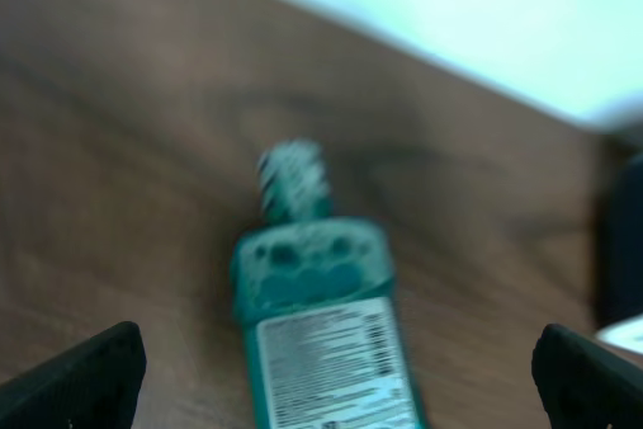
- Teleop check — nudging the hand 1.5 inches forward, would it still be short of the blue mouthwash bottle?
- yep
